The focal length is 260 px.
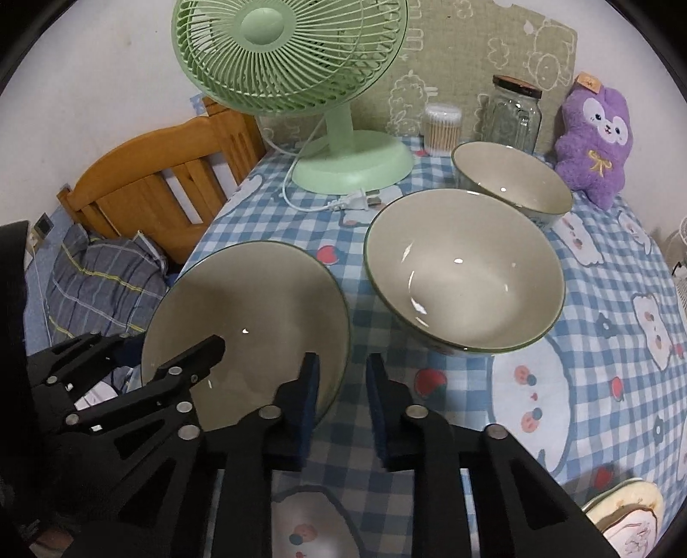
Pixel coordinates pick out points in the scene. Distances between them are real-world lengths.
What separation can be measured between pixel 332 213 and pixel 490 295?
0.18 meters

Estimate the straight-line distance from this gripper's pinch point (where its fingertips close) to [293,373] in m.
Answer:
0.05

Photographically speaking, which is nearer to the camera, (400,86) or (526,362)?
(526,362)

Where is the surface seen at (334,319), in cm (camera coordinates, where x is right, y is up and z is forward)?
(-0.4, -1.2, 13.4)

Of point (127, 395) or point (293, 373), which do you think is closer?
point (127, 395)

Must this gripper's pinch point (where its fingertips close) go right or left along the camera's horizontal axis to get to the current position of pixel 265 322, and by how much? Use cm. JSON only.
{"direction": "left", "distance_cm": 5.2}

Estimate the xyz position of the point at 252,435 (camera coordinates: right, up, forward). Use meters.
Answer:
(-0.026, -0.040, 0.066)

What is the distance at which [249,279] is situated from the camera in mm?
163

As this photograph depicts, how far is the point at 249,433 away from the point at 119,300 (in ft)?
2.45

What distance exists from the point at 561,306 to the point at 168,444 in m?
0.18

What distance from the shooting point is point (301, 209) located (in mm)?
286

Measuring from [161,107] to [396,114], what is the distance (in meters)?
0.47

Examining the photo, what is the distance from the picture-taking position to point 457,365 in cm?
16.8

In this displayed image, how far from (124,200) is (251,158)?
1.607ft

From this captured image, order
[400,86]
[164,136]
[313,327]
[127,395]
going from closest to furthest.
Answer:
[127,395] → [313,327] → [400,86] → [164,136]

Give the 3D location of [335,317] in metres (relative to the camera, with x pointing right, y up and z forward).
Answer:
(-0.003, -0.011, 0.133)

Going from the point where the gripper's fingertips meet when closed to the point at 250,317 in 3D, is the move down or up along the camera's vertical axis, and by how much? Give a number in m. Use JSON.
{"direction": "up", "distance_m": 0.021}

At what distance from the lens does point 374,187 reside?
293 millimetres

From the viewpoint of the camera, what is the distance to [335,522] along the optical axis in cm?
12.0

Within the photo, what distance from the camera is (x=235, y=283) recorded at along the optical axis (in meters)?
0.16

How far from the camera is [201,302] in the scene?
0.517 ft

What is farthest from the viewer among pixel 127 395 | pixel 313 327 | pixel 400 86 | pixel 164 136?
pixel 164 136

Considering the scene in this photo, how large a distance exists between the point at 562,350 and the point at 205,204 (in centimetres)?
69.1

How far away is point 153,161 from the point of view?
434 mm

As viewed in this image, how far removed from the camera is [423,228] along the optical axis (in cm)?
17.7

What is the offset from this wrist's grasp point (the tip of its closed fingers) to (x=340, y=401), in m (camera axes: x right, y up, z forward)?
(-0.002, -0.035, 0.038)

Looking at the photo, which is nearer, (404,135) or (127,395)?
(127,395)
